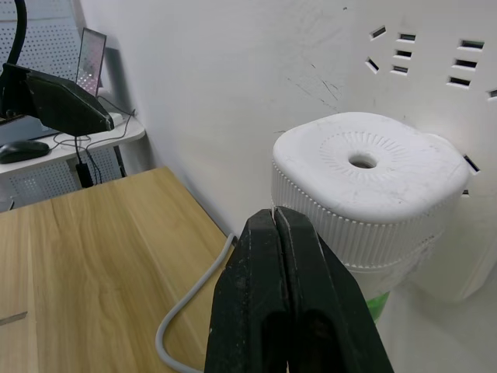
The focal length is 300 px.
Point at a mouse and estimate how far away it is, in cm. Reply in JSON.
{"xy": [23, 150], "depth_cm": 77.6}
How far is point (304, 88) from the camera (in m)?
0.224
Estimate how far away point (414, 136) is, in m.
0.116
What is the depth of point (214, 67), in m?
0.343
